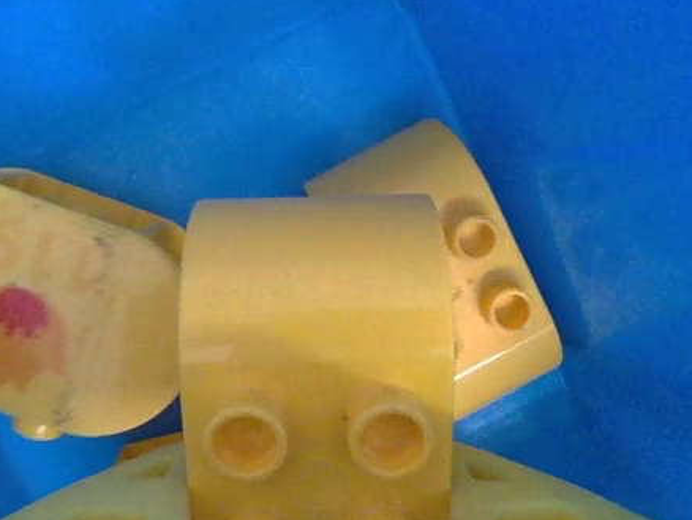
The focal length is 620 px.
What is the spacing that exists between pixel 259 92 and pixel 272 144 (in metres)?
0.011

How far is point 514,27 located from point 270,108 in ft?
0.182

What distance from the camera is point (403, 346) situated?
6.8cm

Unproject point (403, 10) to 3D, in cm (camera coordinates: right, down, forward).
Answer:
(1.2, -5.4, 13.3)

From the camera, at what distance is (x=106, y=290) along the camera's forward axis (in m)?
0.104

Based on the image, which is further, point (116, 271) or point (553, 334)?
point (553, 334)

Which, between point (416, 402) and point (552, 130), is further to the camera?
point (552, 130)

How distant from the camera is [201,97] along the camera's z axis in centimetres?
13.1

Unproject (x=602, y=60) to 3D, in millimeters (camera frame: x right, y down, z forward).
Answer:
(33, -26, 81)

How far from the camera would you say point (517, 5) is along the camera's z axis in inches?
3.70

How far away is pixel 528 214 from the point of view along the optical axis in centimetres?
12.7

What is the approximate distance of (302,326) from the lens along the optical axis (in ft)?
0.219

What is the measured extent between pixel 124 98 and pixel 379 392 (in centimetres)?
9.4

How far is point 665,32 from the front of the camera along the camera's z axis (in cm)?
6.8

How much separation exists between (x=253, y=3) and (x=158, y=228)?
0.170 ft

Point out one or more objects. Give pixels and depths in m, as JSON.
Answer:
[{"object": "yellow four-stud brick", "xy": [318, 343], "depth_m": 0.067}]

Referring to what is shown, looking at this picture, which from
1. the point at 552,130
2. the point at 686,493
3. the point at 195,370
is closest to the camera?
the point at 195,370

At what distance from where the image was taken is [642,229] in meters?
0.092
